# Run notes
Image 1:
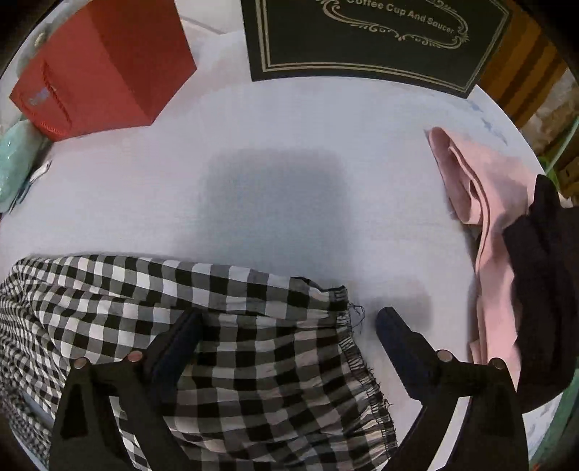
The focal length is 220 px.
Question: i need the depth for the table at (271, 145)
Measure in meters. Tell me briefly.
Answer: Somewhere near 0.133 metres.

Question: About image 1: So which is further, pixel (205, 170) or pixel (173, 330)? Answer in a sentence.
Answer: Pixel (205, 170), it's more distant.

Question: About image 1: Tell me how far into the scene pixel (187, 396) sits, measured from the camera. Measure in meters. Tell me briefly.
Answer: Roughly 0.086 metres from the viewpoint.

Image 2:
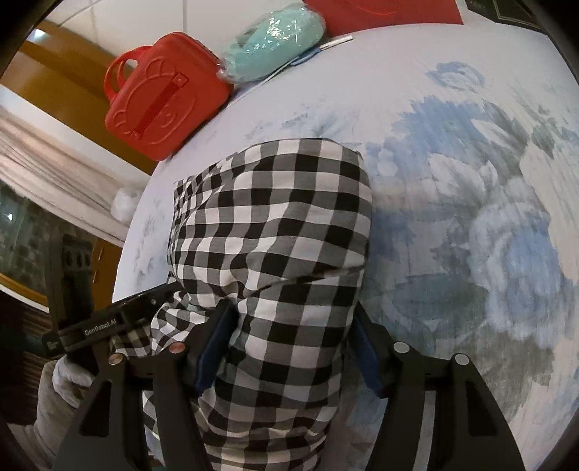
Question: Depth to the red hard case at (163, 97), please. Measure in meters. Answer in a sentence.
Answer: The depth is 0.319 metres.

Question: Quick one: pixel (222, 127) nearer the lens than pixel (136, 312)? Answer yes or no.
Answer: no

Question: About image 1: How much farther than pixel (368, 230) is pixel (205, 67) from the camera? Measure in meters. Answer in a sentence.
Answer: That's about 0.055 metres.

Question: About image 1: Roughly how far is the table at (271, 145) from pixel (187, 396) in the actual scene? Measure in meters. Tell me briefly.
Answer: About 0.156 metres.

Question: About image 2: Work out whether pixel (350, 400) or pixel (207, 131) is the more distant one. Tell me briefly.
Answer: Pixel (207, 131).

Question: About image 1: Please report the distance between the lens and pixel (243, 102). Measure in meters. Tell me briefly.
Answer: Somewhere near 0.147 metres.

